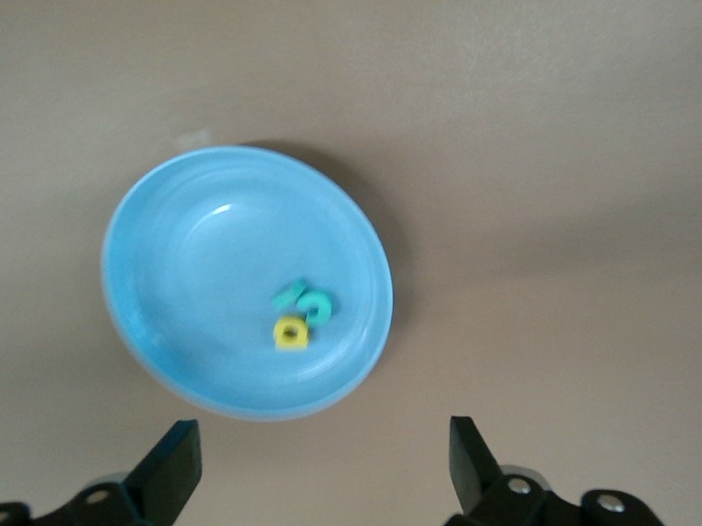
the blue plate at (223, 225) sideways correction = left by 78 millimetres
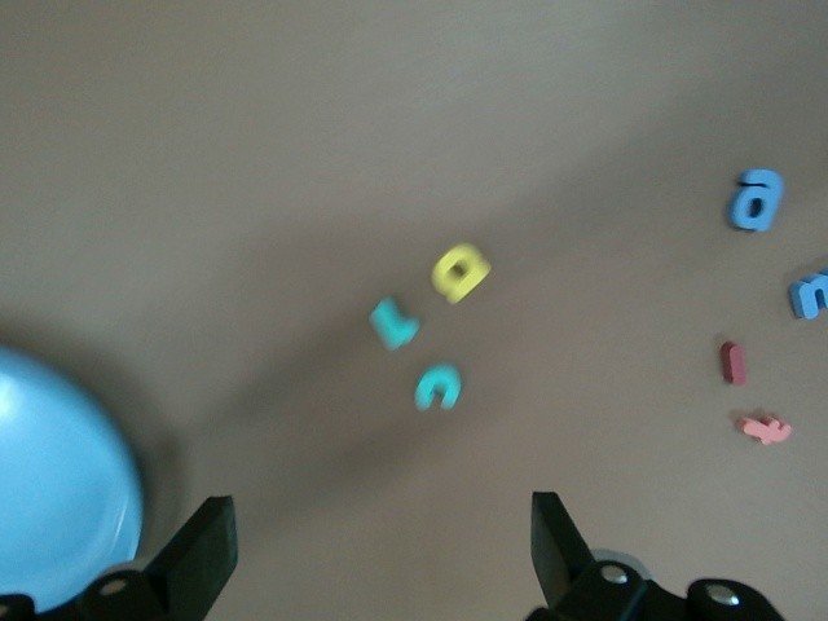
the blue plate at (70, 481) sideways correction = left by 194 millimetres
